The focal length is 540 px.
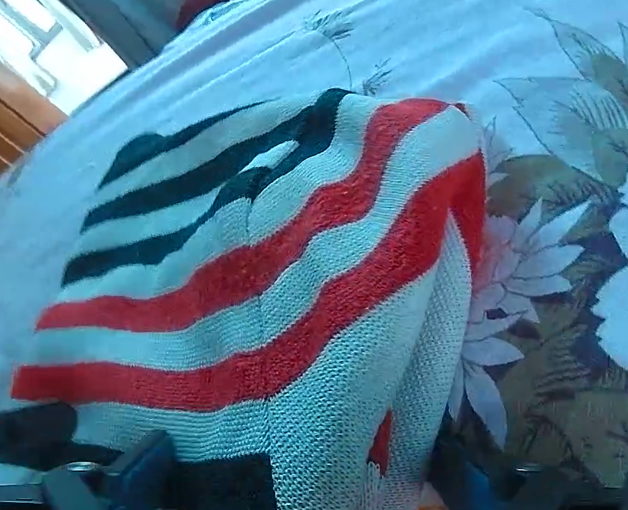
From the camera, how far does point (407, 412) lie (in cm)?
12.0

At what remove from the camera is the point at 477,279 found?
6.78 inches

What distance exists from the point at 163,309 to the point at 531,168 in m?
0.138

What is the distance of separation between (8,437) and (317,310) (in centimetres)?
15.9

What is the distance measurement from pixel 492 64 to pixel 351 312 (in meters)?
0.159

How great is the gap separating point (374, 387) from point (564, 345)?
0.064 m

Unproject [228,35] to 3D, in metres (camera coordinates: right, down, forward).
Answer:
(-0.072, -0.190, 0.432)

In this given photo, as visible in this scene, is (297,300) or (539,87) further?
(539,87)

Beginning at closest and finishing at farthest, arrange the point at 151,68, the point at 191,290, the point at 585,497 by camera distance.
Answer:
the point at 585,497 → the point at 191,290 → the point at 151,68

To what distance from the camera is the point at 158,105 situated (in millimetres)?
444

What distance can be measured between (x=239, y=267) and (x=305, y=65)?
209mm

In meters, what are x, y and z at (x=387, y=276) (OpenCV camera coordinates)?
(0.017, 0.005, 0.126)

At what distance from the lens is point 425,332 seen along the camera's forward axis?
5.08 inches

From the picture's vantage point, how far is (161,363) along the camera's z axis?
157 millimetres

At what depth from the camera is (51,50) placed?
368.5cm

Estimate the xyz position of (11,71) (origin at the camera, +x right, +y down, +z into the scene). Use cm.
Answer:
(-158.5, -101.3, 241.4)

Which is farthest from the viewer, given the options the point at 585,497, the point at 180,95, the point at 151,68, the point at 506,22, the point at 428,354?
the point at 151,68

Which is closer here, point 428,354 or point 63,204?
point 428,354

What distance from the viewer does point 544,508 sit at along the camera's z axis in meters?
0.071

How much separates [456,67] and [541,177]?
8.7 cm

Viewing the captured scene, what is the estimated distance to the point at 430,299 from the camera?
5.09 inches

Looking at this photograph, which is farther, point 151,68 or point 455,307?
point 151,68

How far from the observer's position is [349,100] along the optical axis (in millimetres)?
176
